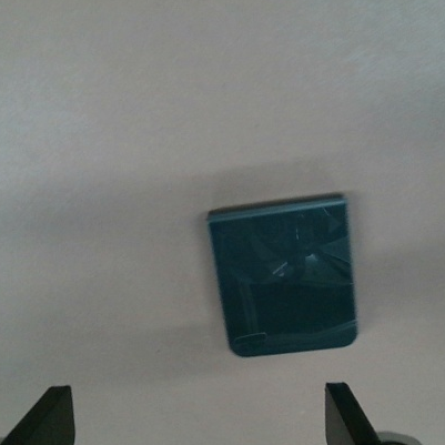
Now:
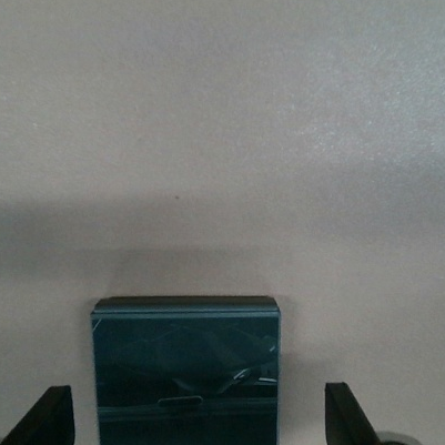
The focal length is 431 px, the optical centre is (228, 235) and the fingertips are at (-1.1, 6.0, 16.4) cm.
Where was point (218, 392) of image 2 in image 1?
[306, 267]
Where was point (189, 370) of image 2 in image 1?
[283, 252]
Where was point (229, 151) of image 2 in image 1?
[293, 83]
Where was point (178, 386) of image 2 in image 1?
[276, 266]
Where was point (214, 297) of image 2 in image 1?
[296, 198]
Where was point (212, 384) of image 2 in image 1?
[301, 262]
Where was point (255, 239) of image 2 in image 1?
[322, 149]
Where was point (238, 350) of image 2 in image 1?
[318, 234]
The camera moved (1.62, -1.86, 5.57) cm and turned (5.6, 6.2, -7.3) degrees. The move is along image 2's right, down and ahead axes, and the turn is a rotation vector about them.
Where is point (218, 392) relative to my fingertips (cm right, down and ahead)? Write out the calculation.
Match in image 1: (306, 267)
Lens distortion: small
Without the rotation = (306, 267) rotated by (-5.6, -6.2, 7.3) degrees = (252, 316)
Disparity in y = 316 − 392 = -76 px
Pixels from centre = 316 − 235 = 81 px
Depth = (focal length × move down − pixels from centre × move ahead) / disparity = (431 × (-1.86) − 81 × 5.57) / (-76) = (-801.66 − 451.17) / (-76) = -1252.83 / (-76) = 16.5 cm
Right of the camera = (x − centre x) × depth / focal length = (218 − 228) × 16.5 / 431 = -0.4 cm
Down from the camera = (y − centre y) × depth / focal length = (392 − 235) × 16.5 / 431 = 6.0 cm
Offset = (right, down, depth) − fingertips = (-0.4, 6.0, 16.5) − (-1.1, 6.0, 16.4) = (0.7, 0.0, 0.1) cm
Between the fingers? yes
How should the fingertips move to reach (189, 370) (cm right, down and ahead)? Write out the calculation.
Match in image 1: (283, 252)
Lens distortion: small
Without the rotation = (283, 252) rotated by (-5.6, -6.2, 7.3) degrees = (231, 298)
Disparity in y = 298 − 370 = -72 px
Pixels from centre = 298 − 235 = 63 px
Depth = (focal length × move down − pixels from centre × move ahead) / disparity = (431 × (-1.86) − 63 × 5.57) / (-72) = (-801.66 − 350.91) / (-72) = -1152.57 / (-72) = 16.0 cm
Right of the camera = (x − centre x) × depth / focal length = (189 − 228) × 16.0 / 431 = -1.4 cm
Down from the camera = (y − centre y) × depth / focal length = (370 − 235) × 16.0 / 431 = 5.0 cm
Offset = (right, down, depth) − fingertips = (-1.4, 5.0, 16.0) − (-1.1, 6.0, 16.4) = (-0.3, -1.0, -0.4) cm
Between the fingers? yes
